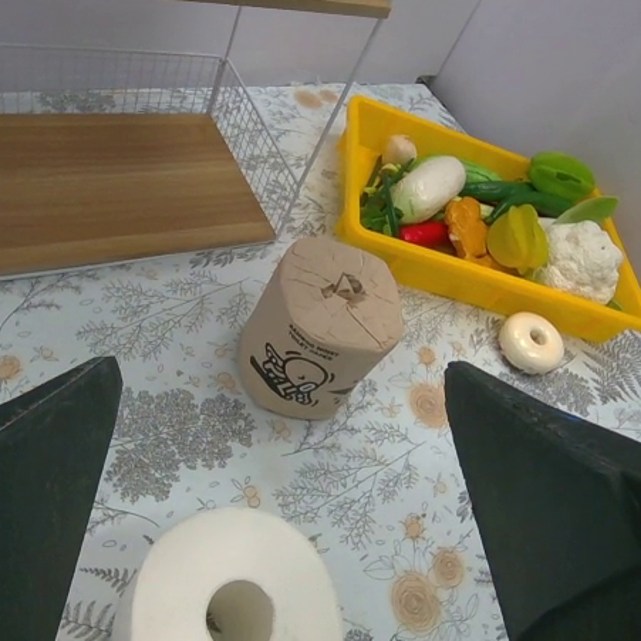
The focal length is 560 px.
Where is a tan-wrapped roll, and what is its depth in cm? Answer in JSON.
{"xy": [323, 324], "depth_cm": 38.7}
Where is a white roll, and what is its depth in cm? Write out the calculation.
Position in the image: (235, 566)
Opposite edges: (139, 574), (327, 574)
Apparent span = 327 - 139 = 188 px
Physical span ~ 9.8 cm
Depth = focal length * physical span / apparent span = 560 * 9.8 / 188 = 29.2 cm
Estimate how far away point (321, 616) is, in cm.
28.4
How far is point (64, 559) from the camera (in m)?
0.12
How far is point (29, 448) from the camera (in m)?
0.10
